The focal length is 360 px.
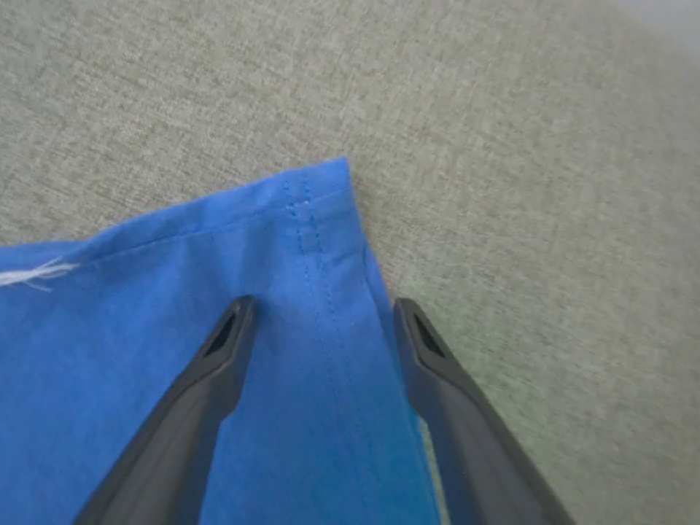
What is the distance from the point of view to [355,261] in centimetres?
10.8

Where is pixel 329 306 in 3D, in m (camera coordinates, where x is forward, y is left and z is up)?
(0.106, 0.006, -0.013)

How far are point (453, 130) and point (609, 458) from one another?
124 millimetres

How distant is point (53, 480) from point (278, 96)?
0.407 feet

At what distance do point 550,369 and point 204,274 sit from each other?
0.377 ft

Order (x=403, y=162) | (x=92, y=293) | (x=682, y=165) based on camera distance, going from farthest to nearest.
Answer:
(x=682, y=165), (x=403, y=162), (x=92, y=293)

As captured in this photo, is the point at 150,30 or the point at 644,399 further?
the point at 644,399

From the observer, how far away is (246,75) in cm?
11.1

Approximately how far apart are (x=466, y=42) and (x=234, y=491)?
0.551ft

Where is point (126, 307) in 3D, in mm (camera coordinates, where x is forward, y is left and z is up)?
(94, 61, -12)

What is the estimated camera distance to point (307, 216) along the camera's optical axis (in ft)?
0.352

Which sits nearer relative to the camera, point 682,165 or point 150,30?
point 150,30

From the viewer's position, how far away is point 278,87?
113 mm

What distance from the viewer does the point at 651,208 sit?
14.5 centimetres

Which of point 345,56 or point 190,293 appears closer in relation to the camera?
point 190,293

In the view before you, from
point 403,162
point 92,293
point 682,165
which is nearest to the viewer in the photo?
point 92,293

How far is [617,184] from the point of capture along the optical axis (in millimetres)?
142

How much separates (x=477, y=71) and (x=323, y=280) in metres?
0.097

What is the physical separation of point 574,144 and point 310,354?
12.5cm

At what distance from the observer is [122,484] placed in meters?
0.054

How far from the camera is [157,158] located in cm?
10.0

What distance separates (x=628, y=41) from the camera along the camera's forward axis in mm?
161

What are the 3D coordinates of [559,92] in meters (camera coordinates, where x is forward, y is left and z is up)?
(0.143, -0.081, 0.066)
